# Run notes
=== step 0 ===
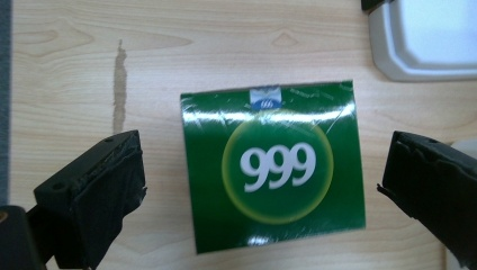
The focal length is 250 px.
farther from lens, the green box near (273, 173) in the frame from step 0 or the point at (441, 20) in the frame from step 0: point at (441, 20) in the frame from step 0
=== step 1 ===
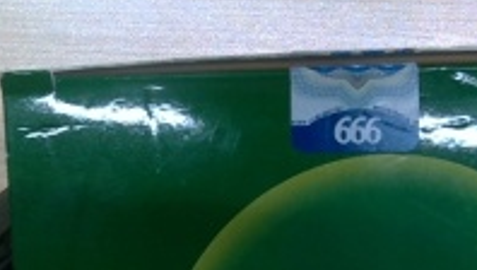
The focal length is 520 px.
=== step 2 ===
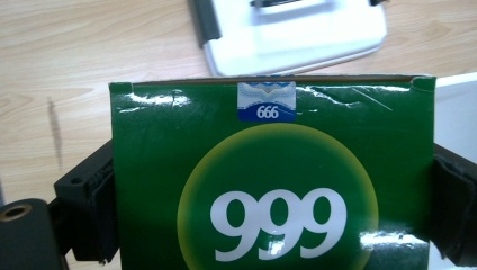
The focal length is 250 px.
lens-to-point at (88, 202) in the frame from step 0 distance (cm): 6.2
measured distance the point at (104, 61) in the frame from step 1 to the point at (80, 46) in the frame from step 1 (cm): 0.7
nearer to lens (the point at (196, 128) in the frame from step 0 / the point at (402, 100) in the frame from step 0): point at (196, 128) in the frame from step 0
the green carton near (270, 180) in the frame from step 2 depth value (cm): 6.6
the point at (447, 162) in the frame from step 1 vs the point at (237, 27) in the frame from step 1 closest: point at (447, 162) in the frame from step 1
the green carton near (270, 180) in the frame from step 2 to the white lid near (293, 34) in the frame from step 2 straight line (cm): 28.1
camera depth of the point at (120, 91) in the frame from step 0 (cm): 18.1
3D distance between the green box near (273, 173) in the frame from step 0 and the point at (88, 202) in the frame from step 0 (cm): 7.7
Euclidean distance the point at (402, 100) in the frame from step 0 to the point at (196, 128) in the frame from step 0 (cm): 18.7
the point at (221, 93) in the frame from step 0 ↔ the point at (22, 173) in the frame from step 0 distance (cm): 16.3
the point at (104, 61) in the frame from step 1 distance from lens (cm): 13.7
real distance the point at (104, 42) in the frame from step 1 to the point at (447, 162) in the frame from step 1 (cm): 9.9
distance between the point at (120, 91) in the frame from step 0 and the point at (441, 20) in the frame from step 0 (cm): 24.6
